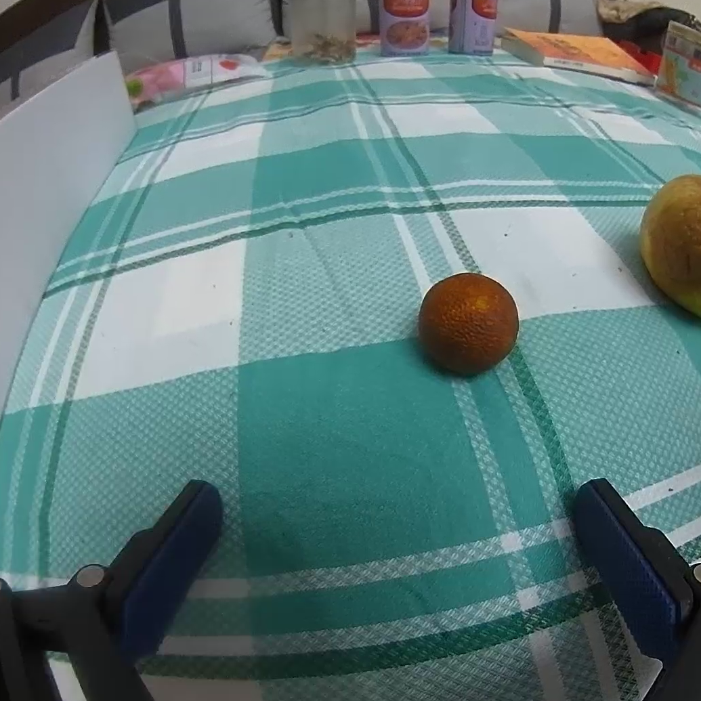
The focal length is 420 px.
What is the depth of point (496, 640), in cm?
8.4
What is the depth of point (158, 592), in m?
0.07
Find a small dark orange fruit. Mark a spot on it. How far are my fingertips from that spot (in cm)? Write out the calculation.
Where the fingertips would meet: at (396, 476), depth: about 13.1 cm
Small dark orange fruit: at (469, 323), depth: about 11.8 cm
Forward = object depth - fingertip depth = 11.8 - 13.1 = -1.3 cm
Right of the fingertips: about 2.1 cm
Down from the fingertips: about -4.7 cm
Distance = sqrt(forward^2 + right^2 + down^2) = sqrt((-1.3)^2 + 2.1^2 + (-4.7)^2) = 5.3 cm
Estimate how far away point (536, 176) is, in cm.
21.6
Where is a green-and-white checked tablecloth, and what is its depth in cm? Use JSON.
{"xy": [335, 435], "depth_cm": 12.1}
